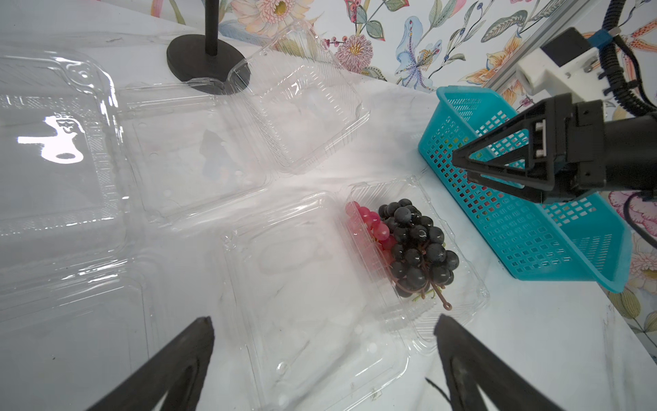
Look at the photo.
In this image, is the lid located at 327,354 less than 100 mm from the tips of the fingers?
A: Yes
B: No
B

In this image, is the teal basket located at 569,241 less than 200 mm from the tips of the fingers?
A: No
B: Yes
A

In this image, is the container located at 208,146 less than 100 mm from the tips of the fingers?
A: Yes
B: No
B

